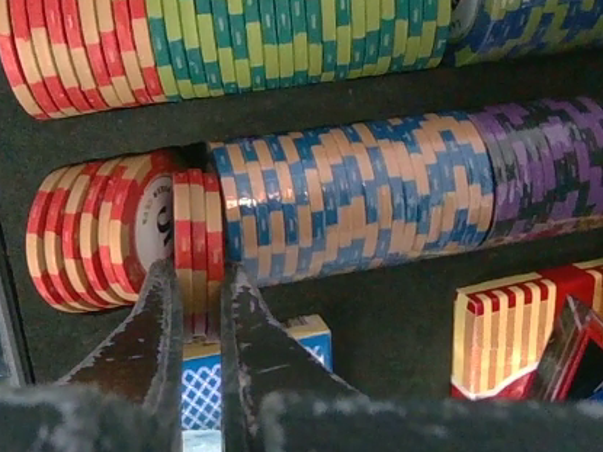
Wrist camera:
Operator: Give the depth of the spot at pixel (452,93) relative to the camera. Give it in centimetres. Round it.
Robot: ~17 centimetres
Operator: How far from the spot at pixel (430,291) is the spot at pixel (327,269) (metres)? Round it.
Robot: ~0.04 metres
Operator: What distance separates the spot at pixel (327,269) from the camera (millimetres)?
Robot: ~158 millimetres
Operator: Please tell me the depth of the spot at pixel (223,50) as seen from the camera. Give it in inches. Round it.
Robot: ~5 inches
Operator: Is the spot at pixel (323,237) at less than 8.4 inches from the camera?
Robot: yes
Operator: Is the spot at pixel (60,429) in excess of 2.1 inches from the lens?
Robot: no
